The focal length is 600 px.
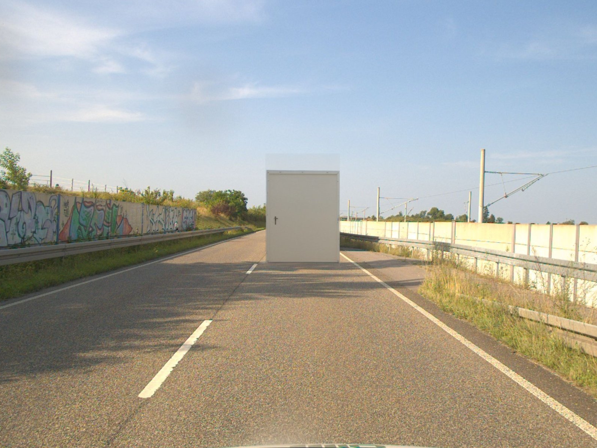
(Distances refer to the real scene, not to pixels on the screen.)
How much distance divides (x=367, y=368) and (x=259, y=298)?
5577mm

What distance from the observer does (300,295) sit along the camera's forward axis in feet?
39.4

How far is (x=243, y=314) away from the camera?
959 centimetres

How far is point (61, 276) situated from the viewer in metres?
13.8

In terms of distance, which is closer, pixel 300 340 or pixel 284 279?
pixel 300 340

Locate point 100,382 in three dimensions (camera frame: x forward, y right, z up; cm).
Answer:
(564, -184, -141)

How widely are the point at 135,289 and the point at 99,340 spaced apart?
5409mm

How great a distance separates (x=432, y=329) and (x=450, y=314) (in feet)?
4.85

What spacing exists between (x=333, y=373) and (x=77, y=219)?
1961 centimetres

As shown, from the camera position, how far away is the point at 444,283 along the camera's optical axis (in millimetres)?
12168

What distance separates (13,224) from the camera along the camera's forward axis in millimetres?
18026

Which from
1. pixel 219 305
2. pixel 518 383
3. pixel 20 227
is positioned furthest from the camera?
pixel 20 227

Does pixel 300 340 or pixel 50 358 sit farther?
pixel 300 340

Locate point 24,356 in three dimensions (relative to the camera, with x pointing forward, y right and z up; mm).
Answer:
(6681, -3013, -1389)

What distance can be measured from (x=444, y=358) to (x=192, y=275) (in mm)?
10134

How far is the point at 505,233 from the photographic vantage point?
32606 millimetres

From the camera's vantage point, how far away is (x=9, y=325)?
844cm

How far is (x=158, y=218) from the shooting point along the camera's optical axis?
37.3 metres

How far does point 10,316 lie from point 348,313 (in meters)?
5.25

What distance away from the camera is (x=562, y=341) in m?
6.64

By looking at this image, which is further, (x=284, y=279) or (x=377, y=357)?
(x=284, y=279)

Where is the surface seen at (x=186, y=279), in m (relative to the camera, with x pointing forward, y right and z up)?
(14.78, -2.74, -1.30)

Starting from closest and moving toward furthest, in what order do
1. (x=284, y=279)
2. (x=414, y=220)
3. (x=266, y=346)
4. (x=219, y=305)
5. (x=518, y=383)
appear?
(x=518, y=383) < (x=266, y=346) < (x=219, y=305) < (x=284, y=279) < (x=414, y=220)
